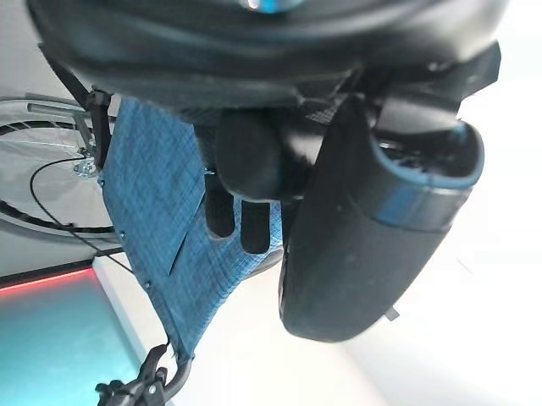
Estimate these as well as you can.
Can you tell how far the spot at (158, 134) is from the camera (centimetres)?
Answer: That's 39.5 centimetres.
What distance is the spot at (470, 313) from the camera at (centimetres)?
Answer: Somewhere near 145.7 centimetres.
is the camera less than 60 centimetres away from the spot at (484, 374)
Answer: no
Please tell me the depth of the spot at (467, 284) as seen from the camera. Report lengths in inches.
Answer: Approximately 58.7 inches.
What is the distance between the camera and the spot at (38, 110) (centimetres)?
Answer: It's about 70.7 centimetres away.
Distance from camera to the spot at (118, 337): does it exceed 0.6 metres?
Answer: yes
